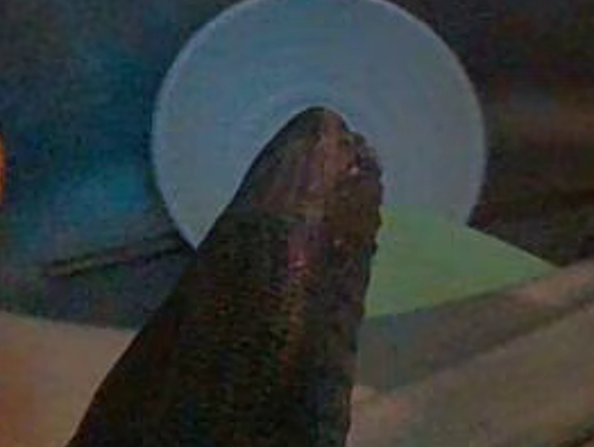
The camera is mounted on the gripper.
What distance is the surface at [320, 218] from the camera at? (Unit: inches)
Answer:
3.2 inches
What depth does the camera see the surface at [232, 107] at? (Unit: inches)
Answer:
19.3 inches
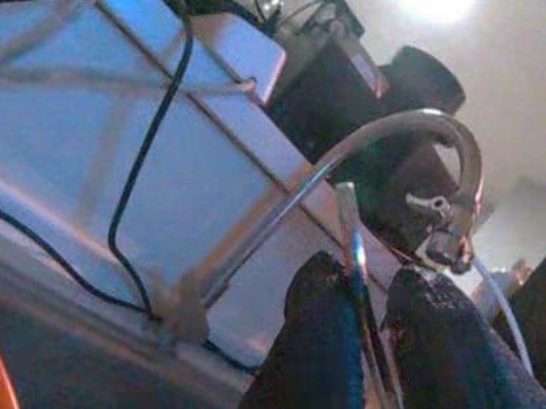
What distance is the surface at [404, 311] from the camera at? (Unit: inches)
Answer:
3.2 inches
What depth does the camera see the surface at [210, 91] at? (Unit: inches)
Answer:
19.3 inches
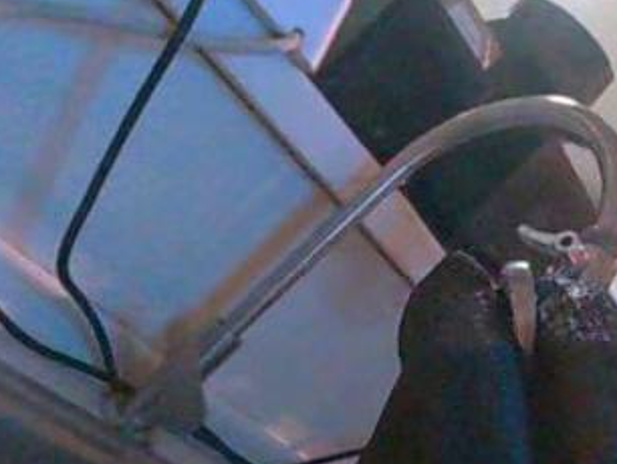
What distance is the surface at [5, 321] from the camera at? (Unit: inches)
Answer:
20.0 inches
What depth does the camera see the surface at [571, 31] at? (Unit: inches)
Answer:
31.4 inches
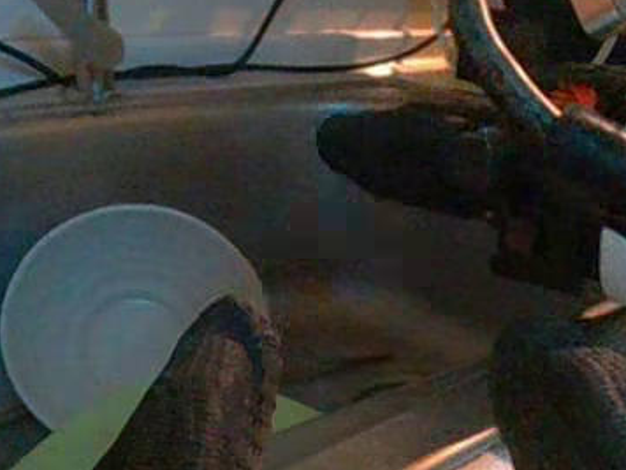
What distance is the surface at [152, 2] from the camera at? (Unit: inches)
Answer:
23.3 inches
What depth does the camera see the surface at [4, 90] at? (Unit: inches)
Answer:
20.3 inches
